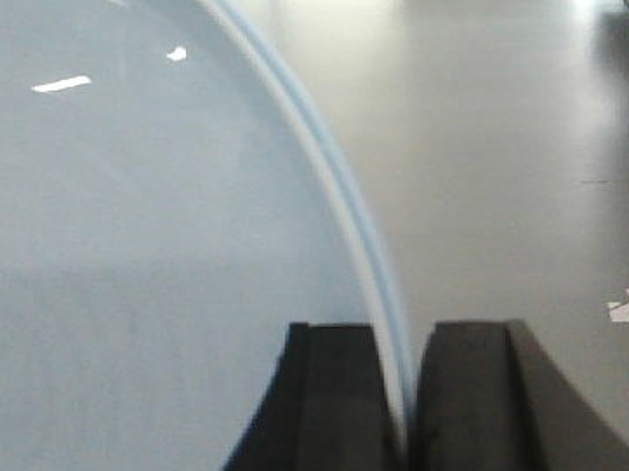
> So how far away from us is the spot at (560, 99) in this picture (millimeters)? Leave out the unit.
2759
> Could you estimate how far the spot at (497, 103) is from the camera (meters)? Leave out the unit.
2.791
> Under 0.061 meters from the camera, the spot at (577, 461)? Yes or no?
no
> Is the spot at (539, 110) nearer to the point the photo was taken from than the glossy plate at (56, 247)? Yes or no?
no
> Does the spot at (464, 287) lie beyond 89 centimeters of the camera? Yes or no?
yes
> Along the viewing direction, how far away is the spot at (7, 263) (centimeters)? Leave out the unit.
16.1
